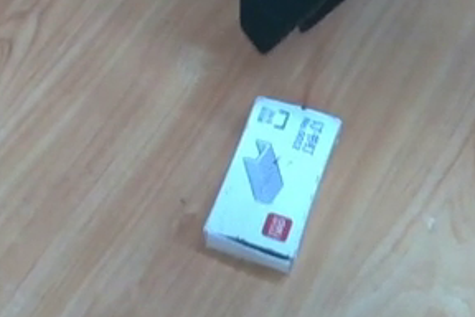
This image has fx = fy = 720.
**Question:** Any idea how wide the small white staple box is?
**Answer:** Probably around 3.0 centimetres.

**Question:** Longest side of the small white staple box — how long?
**Answer:** 5.8 centimetres end to end.

